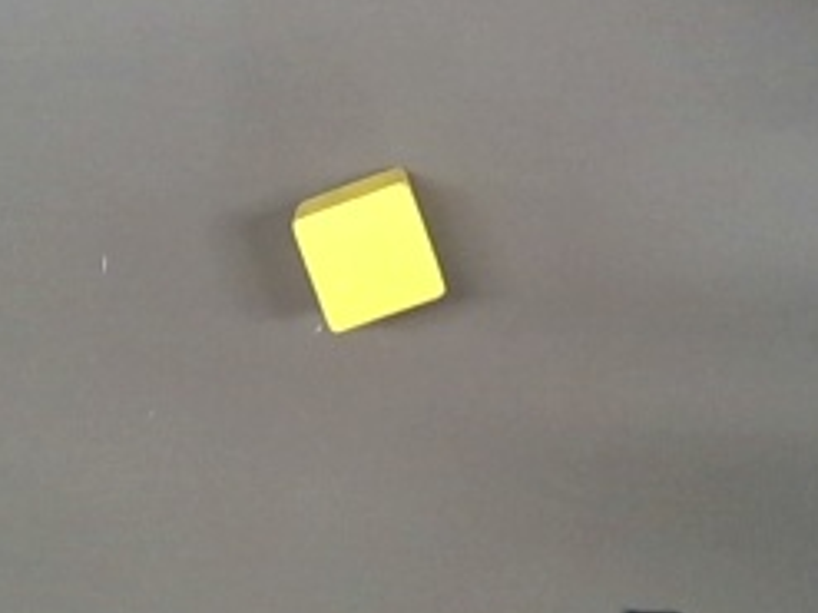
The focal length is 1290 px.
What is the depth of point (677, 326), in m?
0.56
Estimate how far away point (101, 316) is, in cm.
56.7
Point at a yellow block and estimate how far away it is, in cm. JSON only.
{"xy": [365, 240], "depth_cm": 50.8}
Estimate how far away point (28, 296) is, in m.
0.57
